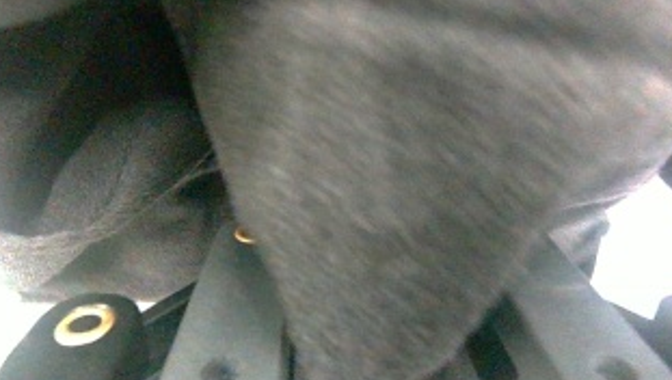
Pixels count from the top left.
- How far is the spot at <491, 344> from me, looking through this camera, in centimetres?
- 7.2 cm.
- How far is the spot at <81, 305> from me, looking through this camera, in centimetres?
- 6.7 cm.
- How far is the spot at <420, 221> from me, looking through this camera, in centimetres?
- 6.3 cm.
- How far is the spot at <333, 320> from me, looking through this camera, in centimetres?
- 6.6 cm.
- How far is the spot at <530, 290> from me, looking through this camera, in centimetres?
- 6.8 cm.
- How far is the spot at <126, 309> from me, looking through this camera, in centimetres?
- 6.7 cm.
